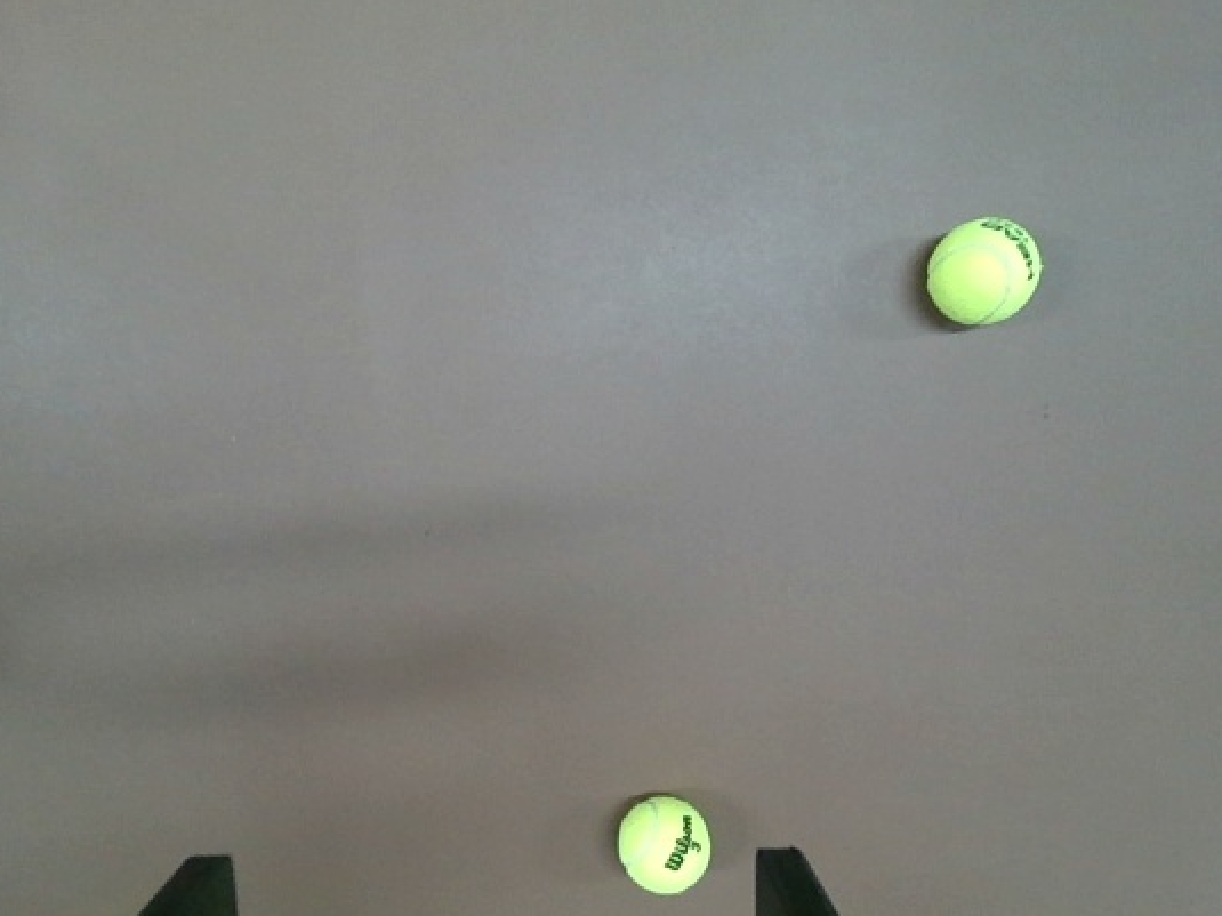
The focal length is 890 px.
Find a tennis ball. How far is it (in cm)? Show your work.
Pixel: (985, 270)
Endpoints: (984, 218), (984, 323)
Size in the image = 323 − 218 = 105 px
Actual size ≈ 6.4 cm
Distance = focal length × actual size / size in the image = 890 × 6.4 / 105 = 54.2 cm
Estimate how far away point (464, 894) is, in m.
0.703
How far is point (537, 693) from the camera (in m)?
0.667
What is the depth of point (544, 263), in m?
0.604
